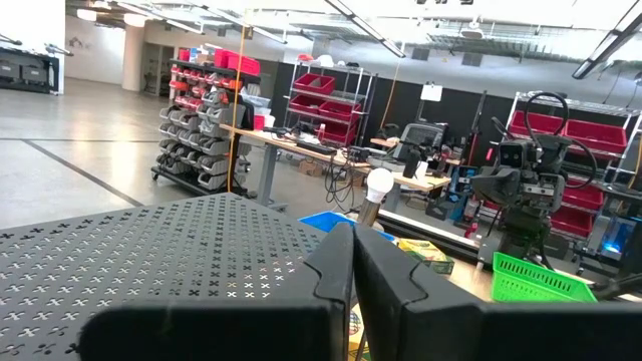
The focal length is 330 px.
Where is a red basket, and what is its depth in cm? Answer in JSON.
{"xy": [322, 86], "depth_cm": 490.9}
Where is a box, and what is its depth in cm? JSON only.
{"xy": [311, 168], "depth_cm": 473.2}
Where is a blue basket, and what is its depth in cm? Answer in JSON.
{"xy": [324, 220], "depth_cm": 65.2}
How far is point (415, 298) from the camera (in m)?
0.060
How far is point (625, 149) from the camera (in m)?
3.458
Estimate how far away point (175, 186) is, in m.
3.202
